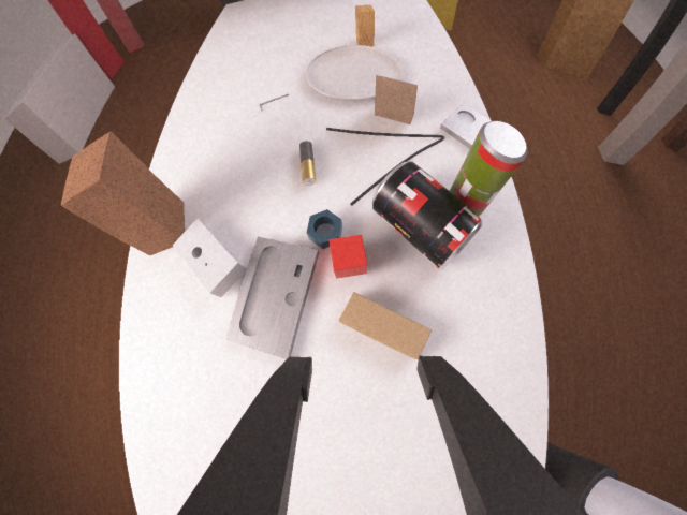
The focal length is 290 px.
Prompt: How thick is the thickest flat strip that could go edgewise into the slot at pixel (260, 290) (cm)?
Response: 2.7

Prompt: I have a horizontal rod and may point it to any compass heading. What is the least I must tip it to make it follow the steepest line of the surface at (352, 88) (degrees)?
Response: 0

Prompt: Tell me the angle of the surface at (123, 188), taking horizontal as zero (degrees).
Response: 90

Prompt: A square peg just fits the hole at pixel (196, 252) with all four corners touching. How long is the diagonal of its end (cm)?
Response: 1.5

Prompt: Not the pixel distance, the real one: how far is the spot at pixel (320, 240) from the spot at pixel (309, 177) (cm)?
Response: 9.0

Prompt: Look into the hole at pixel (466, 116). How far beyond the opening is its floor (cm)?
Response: 0.6

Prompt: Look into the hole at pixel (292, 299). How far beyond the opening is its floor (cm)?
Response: 0.4

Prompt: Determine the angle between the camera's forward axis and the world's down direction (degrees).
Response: 18

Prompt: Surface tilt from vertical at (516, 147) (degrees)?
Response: 90

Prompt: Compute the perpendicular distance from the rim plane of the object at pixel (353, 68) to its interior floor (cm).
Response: 1.0

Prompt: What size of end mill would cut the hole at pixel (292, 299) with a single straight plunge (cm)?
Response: 1.6

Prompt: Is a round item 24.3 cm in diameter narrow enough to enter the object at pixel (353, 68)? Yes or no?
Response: no

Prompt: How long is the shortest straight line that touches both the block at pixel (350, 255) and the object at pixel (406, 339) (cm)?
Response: 2.2

